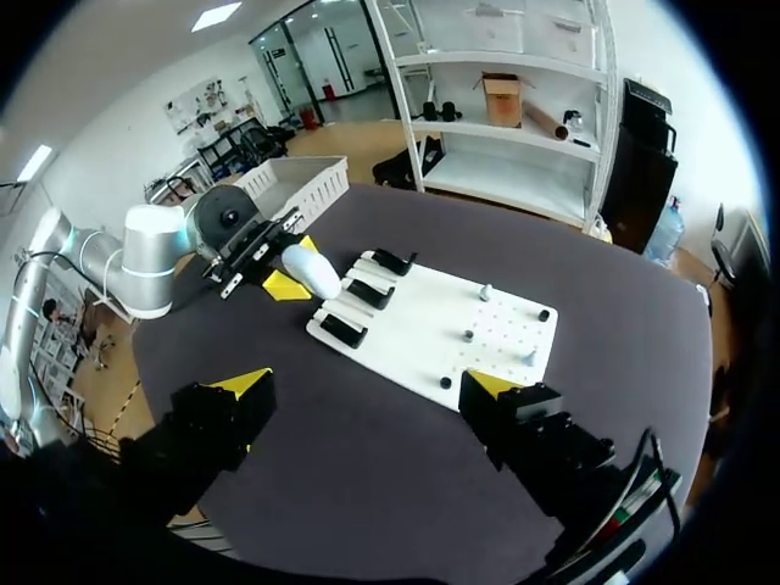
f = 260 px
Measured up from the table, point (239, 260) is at 14 cm.
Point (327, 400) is 0 cm above the table.
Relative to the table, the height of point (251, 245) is 14 cm.
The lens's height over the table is 28 cm.
